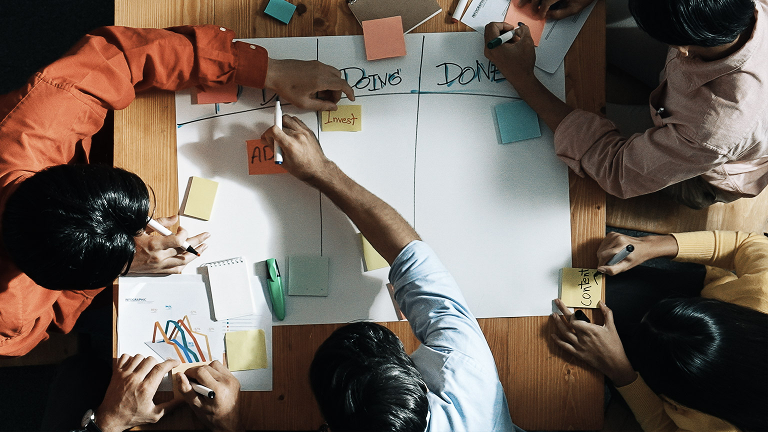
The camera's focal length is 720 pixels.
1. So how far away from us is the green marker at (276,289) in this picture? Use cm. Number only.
135.8
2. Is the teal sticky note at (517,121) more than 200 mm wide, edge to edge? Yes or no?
no
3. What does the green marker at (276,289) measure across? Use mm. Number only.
24
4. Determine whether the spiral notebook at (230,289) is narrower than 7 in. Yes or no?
yes
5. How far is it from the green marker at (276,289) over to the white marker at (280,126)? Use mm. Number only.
308
